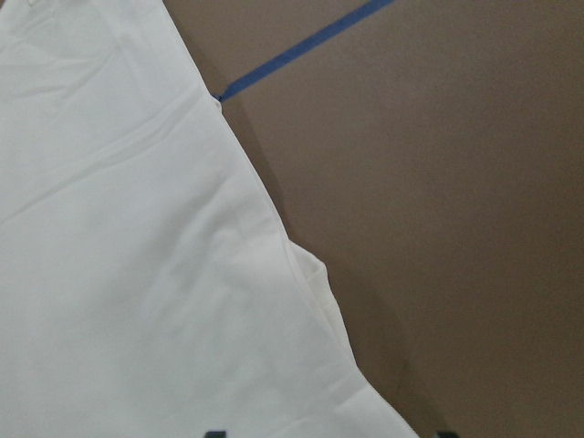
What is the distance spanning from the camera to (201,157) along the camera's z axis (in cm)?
30.4

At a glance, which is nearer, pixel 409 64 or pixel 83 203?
pixel 409 64

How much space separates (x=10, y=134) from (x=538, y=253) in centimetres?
41.2

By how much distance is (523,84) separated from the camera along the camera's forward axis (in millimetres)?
255

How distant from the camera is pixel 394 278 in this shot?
0.843 feet

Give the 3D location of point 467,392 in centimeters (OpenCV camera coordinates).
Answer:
(9.8, 9.8, 23.6)

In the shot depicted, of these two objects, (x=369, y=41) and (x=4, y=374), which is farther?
(x=4, y=374)

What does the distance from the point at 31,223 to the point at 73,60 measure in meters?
0.140

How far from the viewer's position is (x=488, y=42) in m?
0.265

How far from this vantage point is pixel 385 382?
0.249m

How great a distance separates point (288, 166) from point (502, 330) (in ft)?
0.537

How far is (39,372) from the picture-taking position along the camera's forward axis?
312mm

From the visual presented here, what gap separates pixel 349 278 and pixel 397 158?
8.2 centimetres

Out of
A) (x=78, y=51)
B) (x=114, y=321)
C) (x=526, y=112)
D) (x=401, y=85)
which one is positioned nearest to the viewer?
(x=526, y=112)

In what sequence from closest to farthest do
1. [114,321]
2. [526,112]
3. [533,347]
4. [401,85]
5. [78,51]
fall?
[533,347] < [526,112] < [401,85] < [114,321] < [78,51]

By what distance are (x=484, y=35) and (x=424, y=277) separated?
158 millimetres

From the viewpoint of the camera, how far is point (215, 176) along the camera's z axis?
298 mm

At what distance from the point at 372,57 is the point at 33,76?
293mm

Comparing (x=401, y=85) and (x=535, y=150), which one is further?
(x=401, y=85)

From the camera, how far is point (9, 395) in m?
0.316

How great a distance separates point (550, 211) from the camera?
0.240 metres

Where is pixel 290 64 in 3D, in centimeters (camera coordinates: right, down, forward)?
(-0.2, -10.8, 29.7)

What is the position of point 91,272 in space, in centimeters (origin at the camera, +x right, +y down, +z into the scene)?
(-15.0, 4.1, 31.5)
